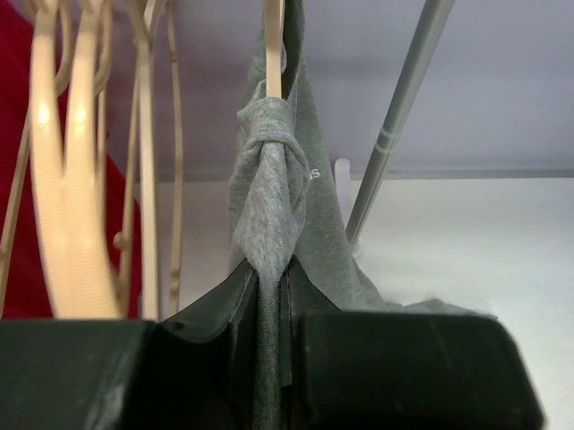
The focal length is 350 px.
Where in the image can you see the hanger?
(273, 46)

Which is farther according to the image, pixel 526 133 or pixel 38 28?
pixel 526 133

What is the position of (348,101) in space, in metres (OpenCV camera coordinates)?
(0.105, -0.193, 0.567)

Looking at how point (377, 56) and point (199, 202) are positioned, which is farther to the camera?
point (199, 202)

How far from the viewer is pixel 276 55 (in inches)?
6.22

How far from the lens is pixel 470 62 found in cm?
51.8

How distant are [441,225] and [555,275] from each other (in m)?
0.20

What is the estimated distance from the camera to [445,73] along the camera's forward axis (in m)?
0.53

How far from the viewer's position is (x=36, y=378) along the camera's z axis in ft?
0.10

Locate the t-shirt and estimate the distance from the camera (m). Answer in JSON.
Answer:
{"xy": [269, 206], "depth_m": 0.128}

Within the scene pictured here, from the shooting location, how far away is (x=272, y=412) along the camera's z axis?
0.10 meters

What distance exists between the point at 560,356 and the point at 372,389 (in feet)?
2.17

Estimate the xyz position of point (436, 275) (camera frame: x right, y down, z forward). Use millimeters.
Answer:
(254, 92, 581)

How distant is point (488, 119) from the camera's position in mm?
613

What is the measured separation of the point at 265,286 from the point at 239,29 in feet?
1.45

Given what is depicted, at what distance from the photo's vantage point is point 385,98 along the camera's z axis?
1.851 feet

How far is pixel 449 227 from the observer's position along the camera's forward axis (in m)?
0.64

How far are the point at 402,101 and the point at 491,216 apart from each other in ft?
1.47

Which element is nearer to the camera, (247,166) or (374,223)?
(247,166)
